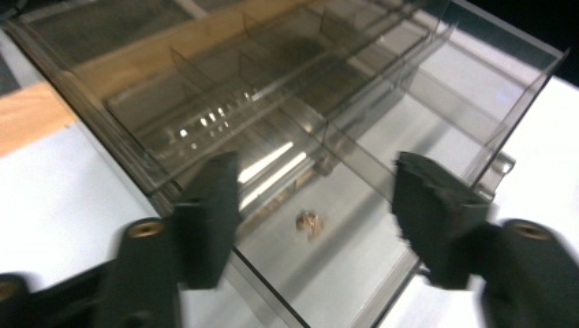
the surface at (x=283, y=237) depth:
20 centimeters
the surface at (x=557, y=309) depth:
5 centimeters
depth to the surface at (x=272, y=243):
19 centimeters
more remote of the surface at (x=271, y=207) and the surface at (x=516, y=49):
the surface at (x=516, y=49)
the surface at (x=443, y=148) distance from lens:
25 centimeters
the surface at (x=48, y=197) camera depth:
20 centimeters
